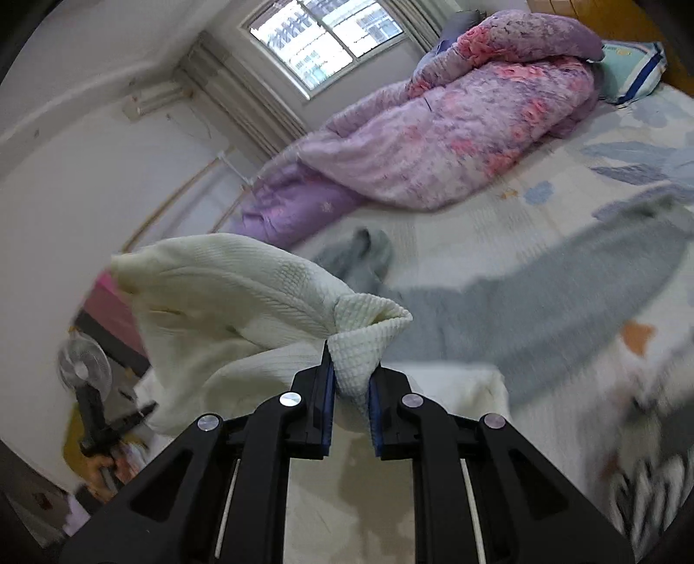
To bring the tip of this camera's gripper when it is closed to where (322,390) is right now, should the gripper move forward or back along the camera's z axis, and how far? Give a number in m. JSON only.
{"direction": "back", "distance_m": 0.047}

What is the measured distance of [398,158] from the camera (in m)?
0.635

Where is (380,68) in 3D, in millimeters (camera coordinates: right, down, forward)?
(367, -2272, 2179)

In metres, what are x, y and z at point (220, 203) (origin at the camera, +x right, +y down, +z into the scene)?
(-1.274, -0.791, 2.437)

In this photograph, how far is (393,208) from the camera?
2.259 feet

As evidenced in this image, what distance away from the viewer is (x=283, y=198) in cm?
111.0

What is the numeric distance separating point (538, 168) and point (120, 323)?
6.451 feet

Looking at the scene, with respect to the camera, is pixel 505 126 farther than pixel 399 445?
Yes

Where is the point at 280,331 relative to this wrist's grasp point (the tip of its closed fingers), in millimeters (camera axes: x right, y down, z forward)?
(-40, -7, 25)

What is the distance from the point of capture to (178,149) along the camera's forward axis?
212.9cm

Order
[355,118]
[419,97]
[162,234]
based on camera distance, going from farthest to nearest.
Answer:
[162,234]
[355,118]
[419,97]

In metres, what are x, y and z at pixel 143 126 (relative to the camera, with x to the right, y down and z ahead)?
(-2.038, -1.554, 1.769)

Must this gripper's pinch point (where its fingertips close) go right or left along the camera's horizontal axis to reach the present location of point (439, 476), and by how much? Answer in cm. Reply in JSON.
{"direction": "right", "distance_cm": 2.0}

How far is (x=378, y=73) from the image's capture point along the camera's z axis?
2.221m

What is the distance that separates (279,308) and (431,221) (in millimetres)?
496

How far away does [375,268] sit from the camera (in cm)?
53.3

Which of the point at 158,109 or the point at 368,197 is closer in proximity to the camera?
the point at 368,197

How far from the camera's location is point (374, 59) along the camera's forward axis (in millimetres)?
2115

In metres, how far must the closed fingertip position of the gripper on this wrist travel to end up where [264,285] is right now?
0.064

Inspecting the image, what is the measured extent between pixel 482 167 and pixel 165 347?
607mm

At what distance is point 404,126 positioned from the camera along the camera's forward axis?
25.10 inches

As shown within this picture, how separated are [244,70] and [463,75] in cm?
278.2

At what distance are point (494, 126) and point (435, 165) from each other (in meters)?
0.174

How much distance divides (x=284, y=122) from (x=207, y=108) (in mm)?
1056

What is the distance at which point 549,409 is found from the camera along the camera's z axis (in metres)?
0.219

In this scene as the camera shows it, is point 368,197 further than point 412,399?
Yes

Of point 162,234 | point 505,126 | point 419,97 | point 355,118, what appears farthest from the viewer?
point 162,234
